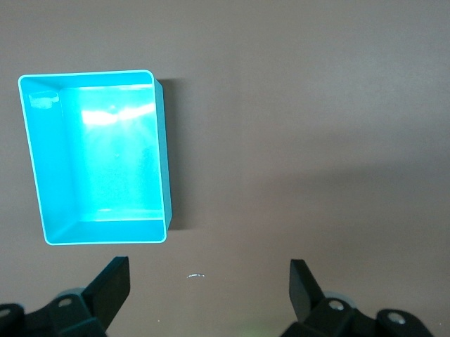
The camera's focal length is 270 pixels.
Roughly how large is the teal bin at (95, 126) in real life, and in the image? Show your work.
True span ≈ 32.8 cm
Opposite edges: (89, 72), (102, 243)
Span in pixels = √((102 - 89)² + (243 - 72)²) = 171 px
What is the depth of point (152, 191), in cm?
61.6
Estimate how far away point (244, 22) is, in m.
0.549
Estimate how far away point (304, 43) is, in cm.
55.6
